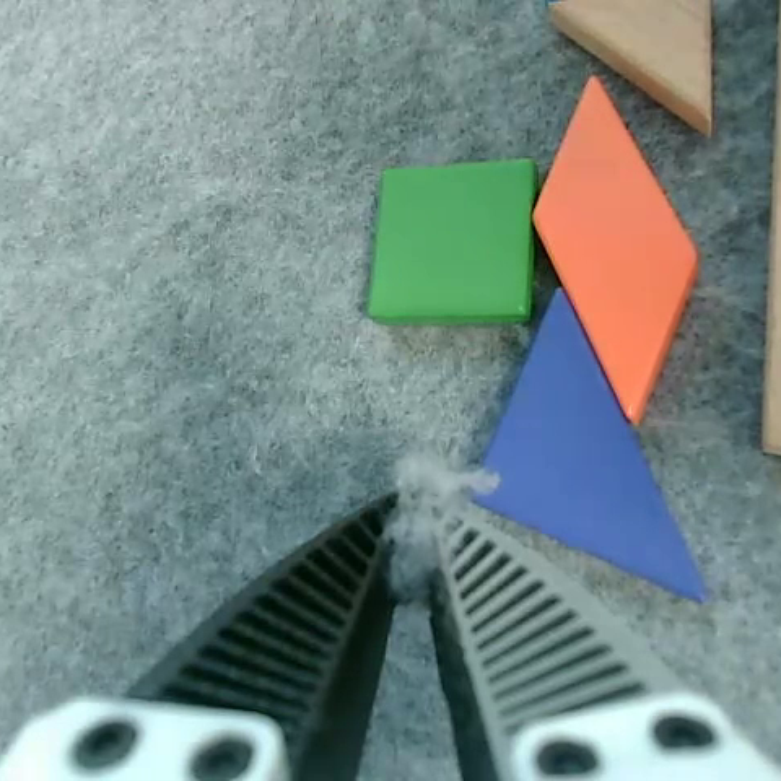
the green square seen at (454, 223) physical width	4 cm
